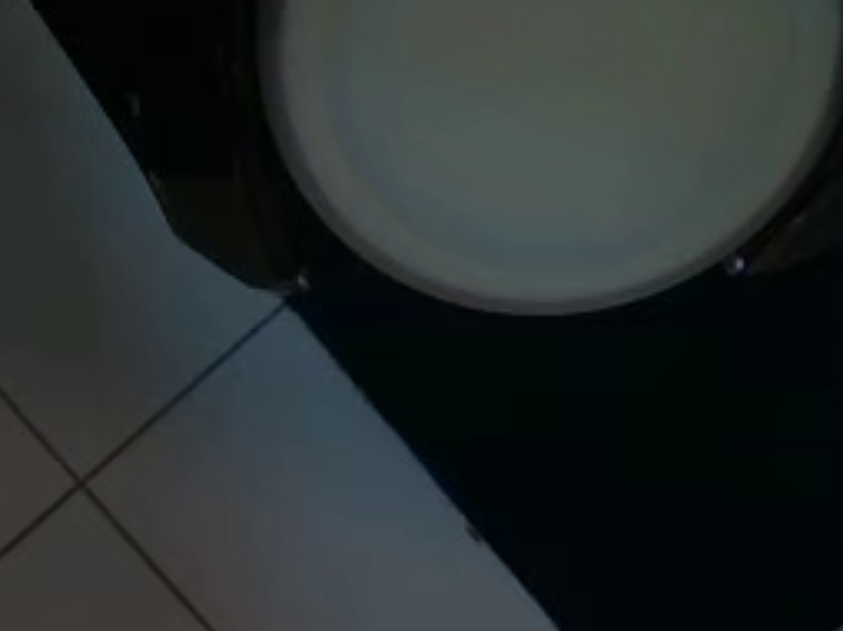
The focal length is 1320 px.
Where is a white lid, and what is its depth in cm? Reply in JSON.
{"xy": [562, 18], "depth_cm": 7.1}
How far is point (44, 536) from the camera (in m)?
0.885
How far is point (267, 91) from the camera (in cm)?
7.4
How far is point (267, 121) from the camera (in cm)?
7.7
